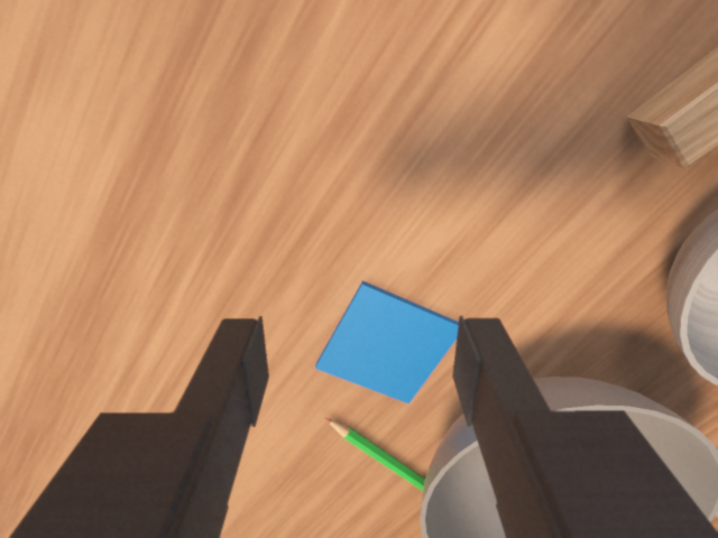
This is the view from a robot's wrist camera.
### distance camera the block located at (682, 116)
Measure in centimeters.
That's 17.9cm.

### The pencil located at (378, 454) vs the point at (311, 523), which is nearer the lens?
That's the pencil located at (378, 454).

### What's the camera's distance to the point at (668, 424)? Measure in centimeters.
It's 24.6cm away.

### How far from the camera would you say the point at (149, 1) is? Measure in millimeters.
186mm or so.

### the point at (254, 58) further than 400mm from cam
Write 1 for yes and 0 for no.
0

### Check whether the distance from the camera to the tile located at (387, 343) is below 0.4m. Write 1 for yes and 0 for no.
1

